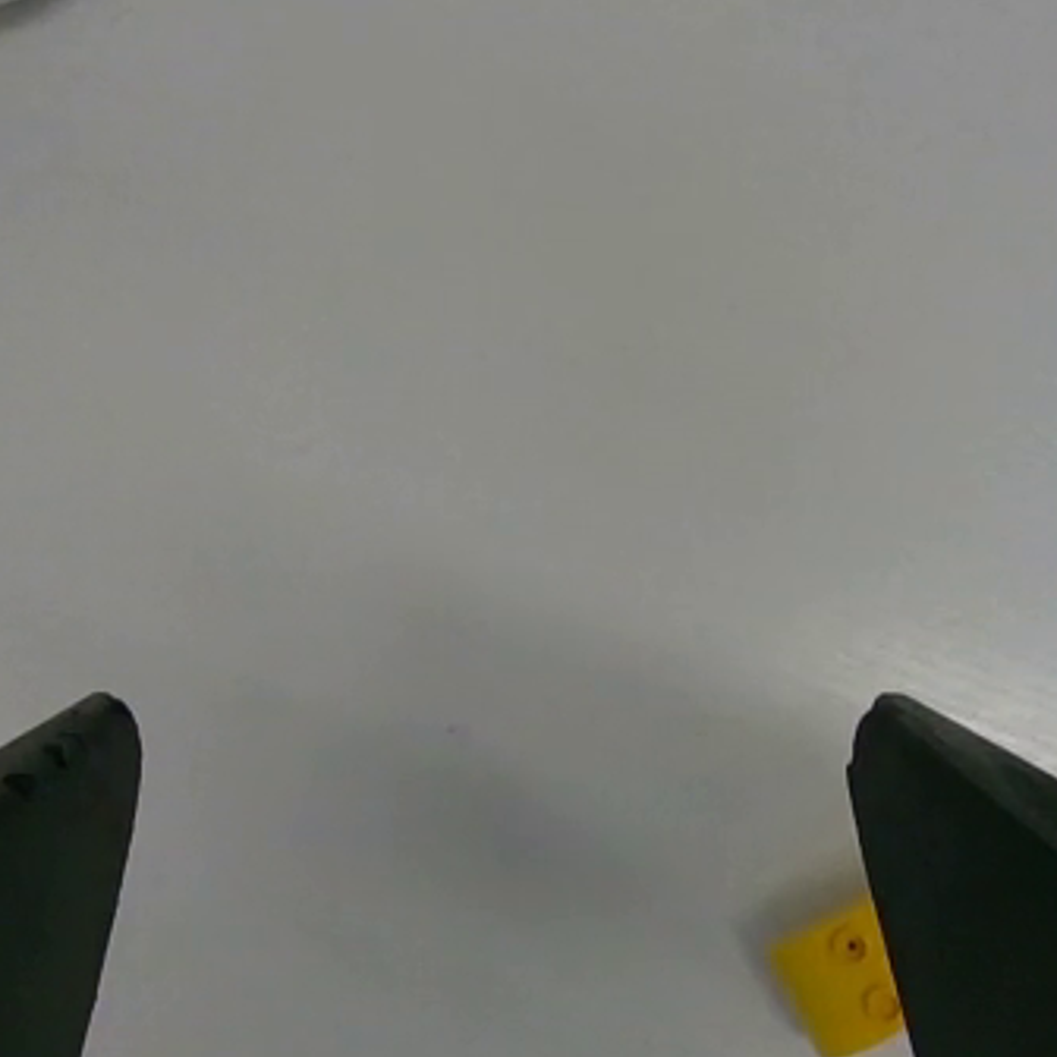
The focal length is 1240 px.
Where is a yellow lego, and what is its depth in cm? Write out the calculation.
Position in the image: (832, 970)
Opposite edges: (815, 922), (873, 1044)
Span in pixels = sqrt((873 - 815)^2 + (1044 - 922)^2) = 135 px
Actual span: about 3.3 cm
Depth = focal length * actual span / span in pixels = 1240 * 3.3 / 135 = 30.3 cm
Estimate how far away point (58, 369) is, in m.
0.445
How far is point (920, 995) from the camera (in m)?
0.124
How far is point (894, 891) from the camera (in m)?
0.131
